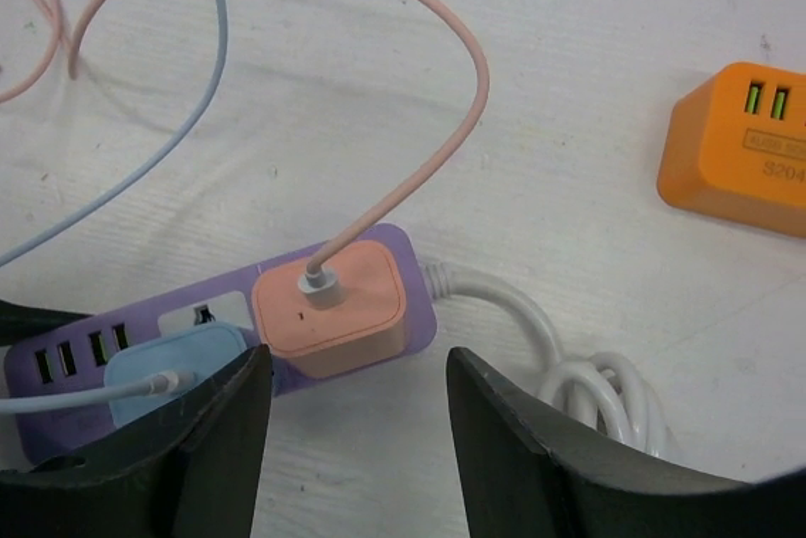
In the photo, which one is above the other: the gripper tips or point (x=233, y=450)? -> The gripper tips.
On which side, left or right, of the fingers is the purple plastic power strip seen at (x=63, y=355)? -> left
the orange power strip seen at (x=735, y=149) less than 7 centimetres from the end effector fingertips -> No.
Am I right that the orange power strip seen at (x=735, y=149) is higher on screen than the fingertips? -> Yes.
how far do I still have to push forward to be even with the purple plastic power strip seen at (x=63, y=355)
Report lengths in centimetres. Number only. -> 3.0
